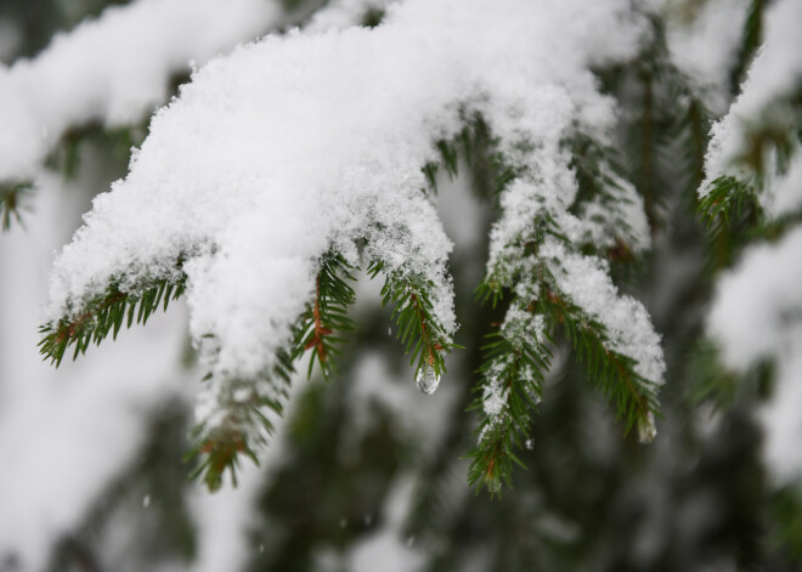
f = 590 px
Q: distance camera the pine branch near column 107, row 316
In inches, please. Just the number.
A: 7.5
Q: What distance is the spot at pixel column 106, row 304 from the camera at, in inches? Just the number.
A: 7.1
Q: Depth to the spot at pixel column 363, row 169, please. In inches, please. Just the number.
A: 7.8
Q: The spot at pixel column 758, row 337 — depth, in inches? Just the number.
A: 6.7
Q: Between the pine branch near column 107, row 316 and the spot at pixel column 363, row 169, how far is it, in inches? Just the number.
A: 3.8
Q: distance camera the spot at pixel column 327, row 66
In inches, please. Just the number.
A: 8.4
